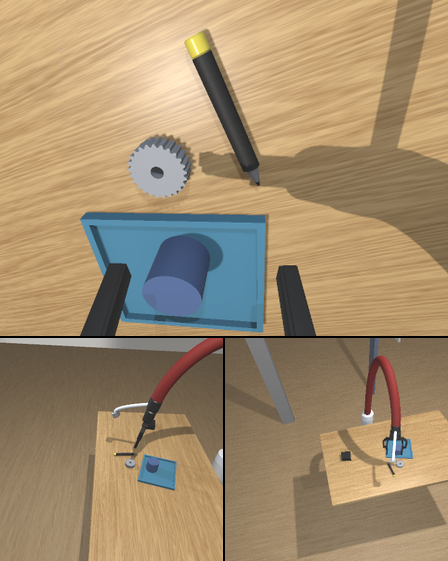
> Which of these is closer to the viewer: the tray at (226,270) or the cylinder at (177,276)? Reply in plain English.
Closer: the cylinder
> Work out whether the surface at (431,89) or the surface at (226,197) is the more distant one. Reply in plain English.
That would be the surface at (226,197).
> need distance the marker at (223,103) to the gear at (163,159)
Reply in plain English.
It comes to 58 millimetres.
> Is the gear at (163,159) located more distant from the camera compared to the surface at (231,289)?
no
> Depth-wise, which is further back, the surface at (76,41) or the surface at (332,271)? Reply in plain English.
I'd go with the surface at (332,271).
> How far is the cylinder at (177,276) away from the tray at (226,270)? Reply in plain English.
Close to 68 millimetres.
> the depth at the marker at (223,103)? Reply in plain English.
It's about 174 millimetres away.
